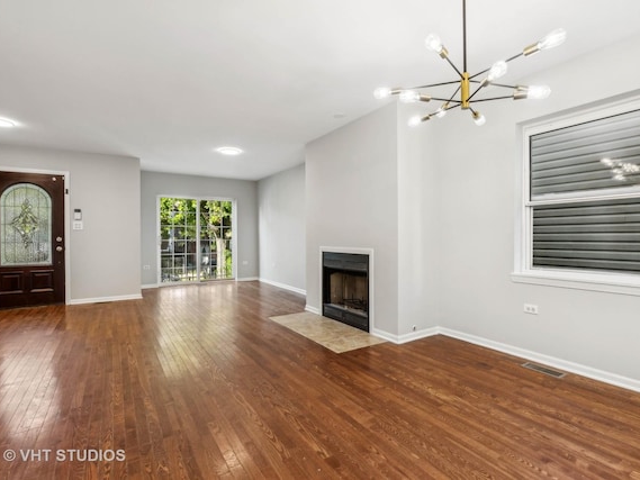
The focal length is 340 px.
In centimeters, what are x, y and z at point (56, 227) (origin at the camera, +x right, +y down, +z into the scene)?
(-460, -22, 609)

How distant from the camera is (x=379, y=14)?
2.41 m

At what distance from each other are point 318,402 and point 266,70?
2.92 meters

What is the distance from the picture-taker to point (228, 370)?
3.16 m

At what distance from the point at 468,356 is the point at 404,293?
92 centimetres

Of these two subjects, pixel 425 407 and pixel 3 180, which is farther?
pixel 3 180

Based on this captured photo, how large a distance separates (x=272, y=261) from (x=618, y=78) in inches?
284

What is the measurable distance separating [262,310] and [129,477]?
3.85 m

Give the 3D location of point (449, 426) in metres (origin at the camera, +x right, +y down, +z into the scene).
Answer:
(0.83, 1.20, 2.21)

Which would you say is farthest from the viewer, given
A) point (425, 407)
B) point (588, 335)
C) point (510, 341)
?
point (510, 341)

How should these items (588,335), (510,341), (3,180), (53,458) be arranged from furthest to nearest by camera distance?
1. (3,180)
2. (510,341)
3. (588,335)
4. (53,458)

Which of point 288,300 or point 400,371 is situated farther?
point 288,300

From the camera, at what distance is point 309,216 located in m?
5.57

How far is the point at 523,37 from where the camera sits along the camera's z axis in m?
2.69

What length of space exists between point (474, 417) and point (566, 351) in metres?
1.44

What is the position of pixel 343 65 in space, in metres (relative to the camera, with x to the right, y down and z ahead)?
(0.22, -1.59, 3.14)

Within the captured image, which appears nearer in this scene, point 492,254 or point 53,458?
point 53,458

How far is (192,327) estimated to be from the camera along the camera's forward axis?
4624 mm

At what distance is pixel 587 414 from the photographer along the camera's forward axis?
2.34 meters

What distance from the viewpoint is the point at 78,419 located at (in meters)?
2.34

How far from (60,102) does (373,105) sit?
3.62 meters

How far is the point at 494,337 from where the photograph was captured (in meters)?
3.67

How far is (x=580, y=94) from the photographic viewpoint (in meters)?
2.99
